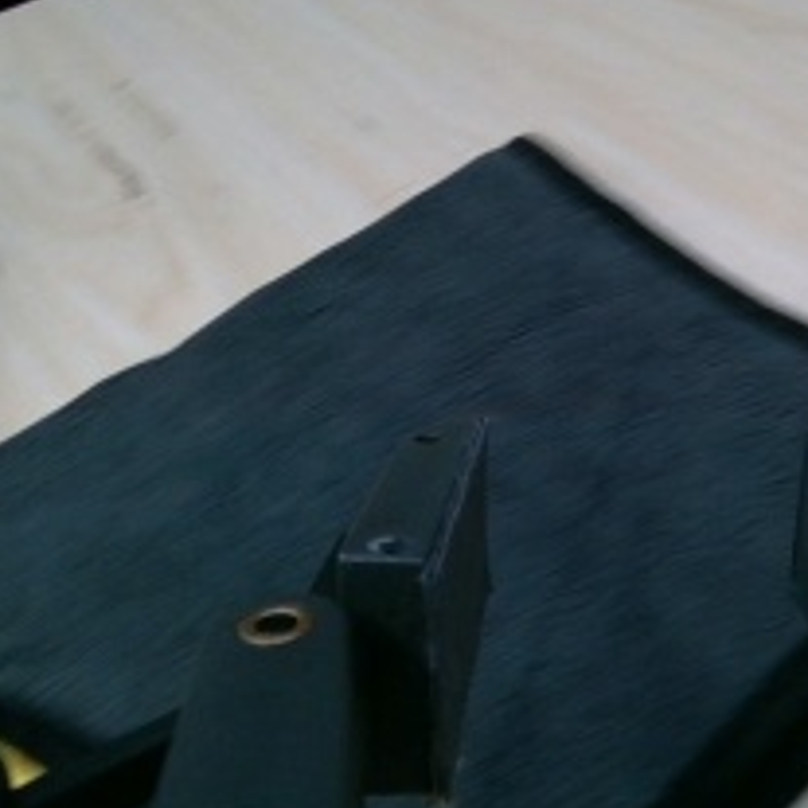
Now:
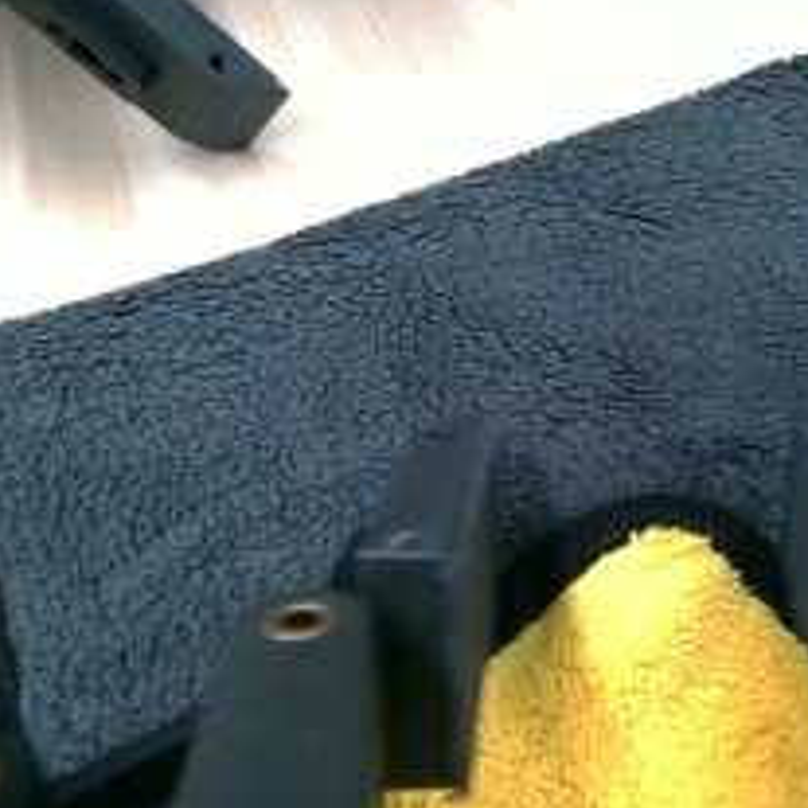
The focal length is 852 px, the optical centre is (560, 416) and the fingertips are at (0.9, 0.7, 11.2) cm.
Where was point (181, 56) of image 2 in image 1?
out of view
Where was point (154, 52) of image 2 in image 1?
out of view
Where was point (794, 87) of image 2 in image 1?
[104, 400]
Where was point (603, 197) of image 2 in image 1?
out of view
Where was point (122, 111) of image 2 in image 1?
out of view
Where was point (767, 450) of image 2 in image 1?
[38, 648]
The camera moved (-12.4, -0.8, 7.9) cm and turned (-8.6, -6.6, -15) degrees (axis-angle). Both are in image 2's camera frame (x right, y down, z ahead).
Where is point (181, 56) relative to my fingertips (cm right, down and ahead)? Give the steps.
Match in image 1: out of view, so can't triangulate
Depth ≈ 13.4 cm
Right of the camera = (x − centre x) × depth ÷ focal length = (181 − 560) × 13.4 ÷ 852 = -6.0 cm
Down from the camera = (y − centre y) × depth ÷ focal length = (56 − 416) × 13.4 ÷ 852 = -5.7 cm
From the fingertips = (right, down, depth) − fingertips = (-6.0, -5.7, 13.4) − (0.9, 0.7, 11.2) = (-6.9, -6.4, 2.2) cm
Between the fingers? no
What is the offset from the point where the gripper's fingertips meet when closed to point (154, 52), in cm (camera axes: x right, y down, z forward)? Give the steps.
Match in image 1: out of view, so can't triangulate
Depth ≈ 13.5 cm
Right of the camera = (x − centre x) × depth ÷ focal length = (154 − 560) × 13.5 ÷ 852 = -6.4 cm
Down from the camera = (y − centre y) × depth ÷ focal length = (52 − 416) × 13.5 ÷ 852 = -5.8 cm
From the fingertips = (right, down, depth) − fingertips = (-6.4, -5.8, 13.5) − (0.9, 0.7, 11.2) = (-7.3, -6.5, 2.3) cm
Between the fingers? no
